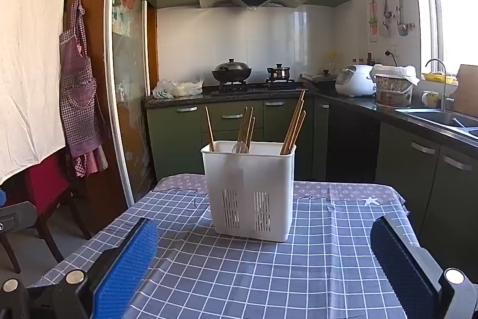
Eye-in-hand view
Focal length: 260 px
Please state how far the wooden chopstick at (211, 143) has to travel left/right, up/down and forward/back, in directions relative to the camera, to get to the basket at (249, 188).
Right 6.7 cm, down 7.0 cm and back 4.0 cm.
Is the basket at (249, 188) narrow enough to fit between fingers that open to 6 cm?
No.
